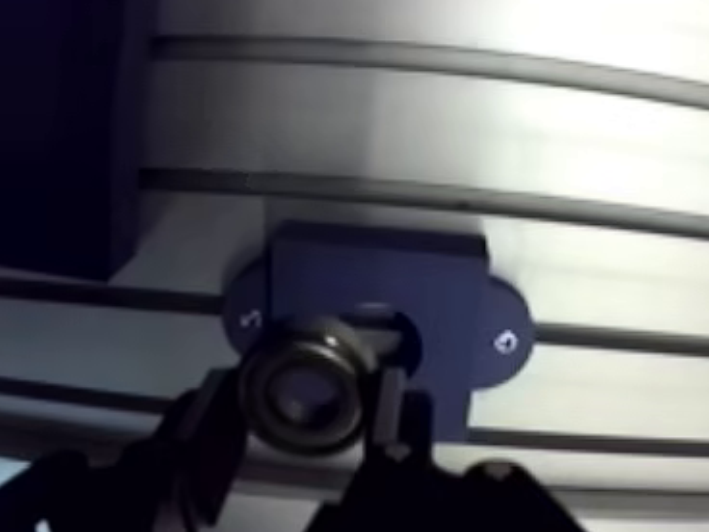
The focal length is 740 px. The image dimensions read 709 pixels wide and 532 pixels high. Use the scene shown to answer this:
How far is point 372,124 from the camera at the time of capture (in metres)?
0.259

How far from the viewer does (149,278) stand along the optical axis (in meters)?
0.289

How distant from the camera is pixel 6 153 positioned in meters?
0.267

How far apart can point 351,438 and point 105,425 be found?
18.9 centimetres

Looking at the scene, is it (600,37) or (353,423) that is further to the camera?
(600,37)

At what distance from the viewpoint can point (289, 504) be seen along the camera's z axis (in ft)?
1.016

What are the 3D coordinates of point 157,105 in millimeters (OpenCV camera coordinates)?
(-74, -60, 264)

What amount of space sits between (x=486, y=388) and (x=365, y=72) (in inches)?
4.96

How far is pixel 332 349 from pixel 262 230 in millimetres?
118

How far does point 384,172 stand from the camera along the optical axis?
0.868 ft

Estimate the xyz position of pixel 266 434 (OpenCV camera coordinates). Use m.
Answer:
(-0.021, 0.040, 0.172)

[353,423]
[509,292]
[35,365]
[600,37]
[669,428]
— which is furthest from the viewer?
[35,365]

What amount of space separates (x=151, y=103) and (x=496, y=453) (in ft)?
0.650

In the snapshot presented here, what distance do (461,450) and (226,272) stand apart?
0.121m

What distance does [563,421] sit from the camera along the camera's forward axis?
29.3 cm

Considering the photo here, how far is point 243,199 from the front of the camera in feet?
0.898

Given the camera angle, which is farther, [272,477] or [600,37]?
[272,477]

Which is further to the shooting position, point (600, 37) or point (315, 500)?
point (315, 500)

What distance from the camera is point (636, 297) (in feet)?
0.889

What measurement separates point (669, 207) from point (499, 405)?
0.105 meters

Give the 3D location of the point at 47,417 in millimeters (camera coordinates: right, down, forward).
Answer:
(-146, 68, 321)

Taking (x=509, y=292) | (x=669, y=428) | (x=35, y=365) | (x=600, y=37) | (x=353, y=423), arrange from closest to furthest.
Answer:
(x=353, y=423) < (x=600, y=37) < (x=509, y=292) < (x=669, y=428) < (x=35, y=365)

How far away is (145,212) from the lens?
0.280 m
